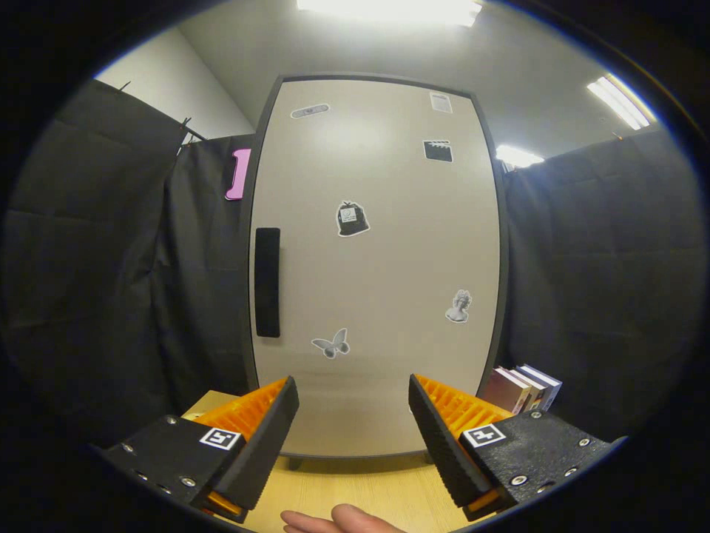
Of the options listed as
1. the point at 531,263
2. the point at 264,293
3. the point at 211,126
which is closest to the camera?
the point at 264,293

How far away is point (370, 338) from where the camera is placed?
291 mm

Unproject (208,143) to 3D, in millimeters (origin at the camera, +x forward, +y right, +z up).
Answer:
(1077, -871, 852)

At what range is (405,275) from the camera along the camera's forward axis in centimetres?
29.8

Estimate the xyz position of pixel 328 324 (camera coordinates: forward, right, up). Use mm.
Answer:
(287, -32, -81)

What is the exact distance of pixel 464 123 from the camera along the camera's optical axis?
312mm

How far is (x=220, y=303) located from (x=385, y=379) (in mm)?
892

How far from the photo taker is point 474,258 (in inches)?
12.07

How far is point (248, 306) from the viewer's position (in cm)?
27.7

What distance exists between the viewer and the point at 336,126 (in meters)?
0.30

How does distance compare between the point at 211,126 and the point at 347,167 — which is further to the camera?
the point at 211,126

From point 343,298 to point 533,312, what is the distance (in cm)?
95.0

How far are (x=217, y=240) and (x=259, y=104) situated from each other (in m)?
1.88

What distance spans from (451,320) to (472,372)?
112 millimetres

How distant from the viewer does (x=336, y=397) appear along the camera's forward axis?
0.28 meters

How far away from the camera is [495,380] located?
37.5 cm

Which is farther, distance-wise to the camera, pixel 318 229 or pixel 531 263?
pixel 531 263

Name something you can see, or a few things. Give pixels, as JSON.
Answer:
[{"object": "black cloth wall", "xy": [602, 274]}]
